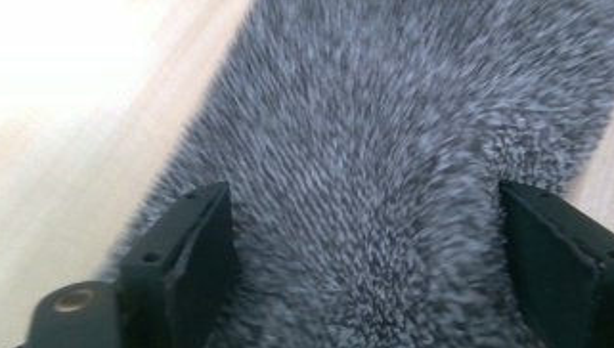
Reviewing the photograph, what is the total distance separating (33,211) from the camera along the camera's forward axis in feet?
0.431

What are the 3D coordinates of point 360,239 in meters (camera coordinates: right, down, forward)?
(0.013, 0.015, 0.096)

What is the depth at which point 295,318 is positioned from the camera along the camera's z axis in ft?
0.297

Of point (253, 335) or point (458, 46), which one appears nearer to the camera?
point (253, 335)

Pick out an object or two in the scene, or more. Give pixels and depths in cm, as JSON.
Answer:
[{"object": "fuzzy cloth", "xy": [396, 174], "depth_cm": 10.0}]

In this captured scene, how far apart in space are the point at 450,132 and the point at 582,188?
2.05 inches

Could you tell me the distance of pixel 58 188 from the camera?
13.4 centimetres

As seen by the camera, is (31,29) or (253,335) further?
(31,29)

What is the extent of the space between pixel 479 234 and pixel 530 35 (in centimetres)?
5.6

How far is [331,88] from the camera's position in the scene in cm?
11.8

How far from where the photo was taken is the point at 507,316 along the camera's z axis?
3.23 inches

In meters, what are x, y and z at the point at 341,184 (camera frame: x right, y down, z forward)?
(0.009, 0.003, 0.102)

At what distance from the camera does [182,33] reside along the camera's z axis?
0.506 feet

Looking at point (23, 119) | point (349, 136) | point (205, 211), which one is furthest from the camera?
point (23, 119)

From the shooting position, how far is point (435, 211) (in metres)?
0.095

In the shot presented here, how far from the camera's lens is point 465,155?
0.099m

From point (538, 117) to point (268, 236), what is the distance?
0.237ft

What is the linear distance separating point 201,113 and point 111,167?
0.131ft
